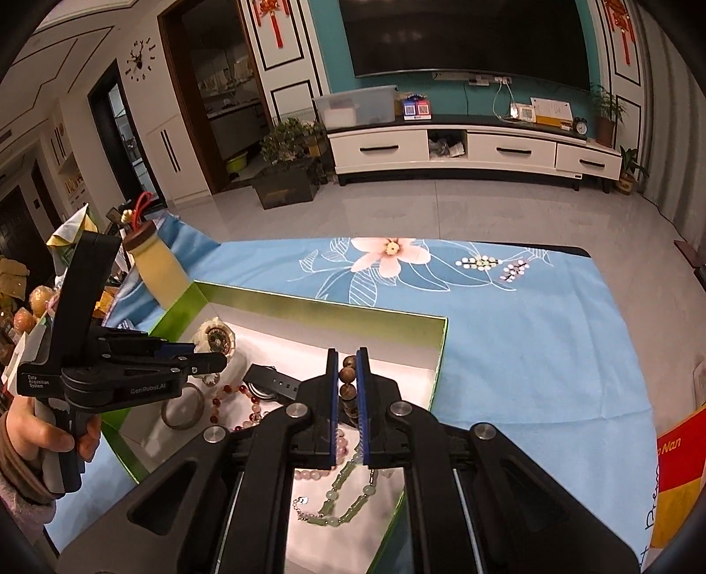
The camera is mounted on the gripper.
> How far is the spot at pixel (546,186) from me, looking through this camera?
Roughly 135.6 centimetres from the viewpoint.
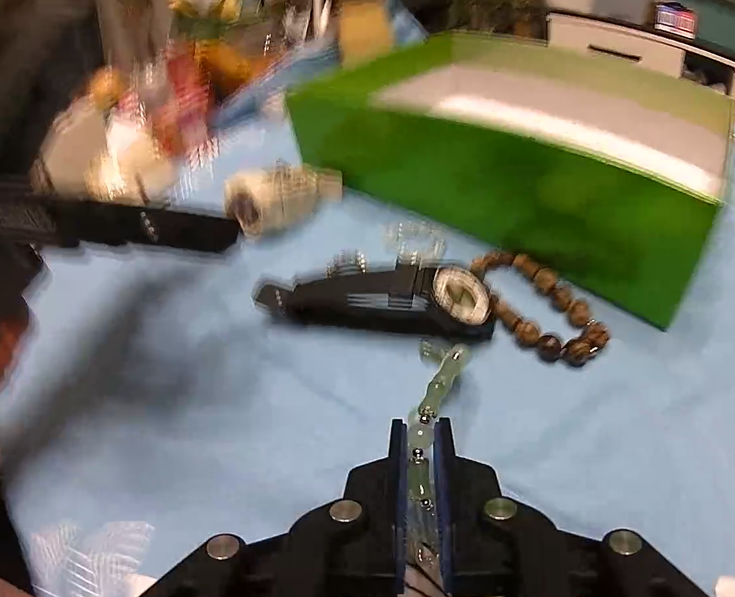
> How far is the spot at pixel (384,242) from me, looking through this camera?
Roughly 23.4 centimetres from the viewpoint.
